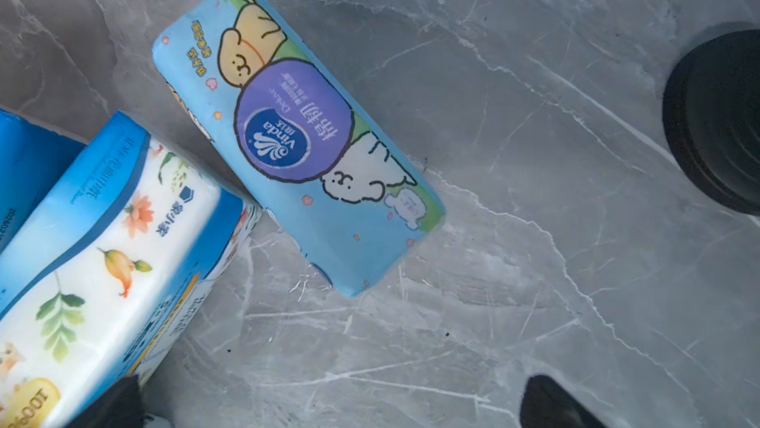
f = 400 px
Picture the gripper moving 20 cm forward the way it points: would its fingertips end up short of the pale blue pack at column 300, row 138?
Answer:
No.
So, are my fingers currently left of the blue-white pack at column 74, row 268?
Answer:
No.
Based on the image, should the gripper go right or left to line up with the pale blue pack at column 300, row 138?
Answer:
Left.
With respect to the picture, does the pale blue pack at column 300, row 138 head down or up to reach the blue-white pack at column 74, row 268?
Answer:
Down.
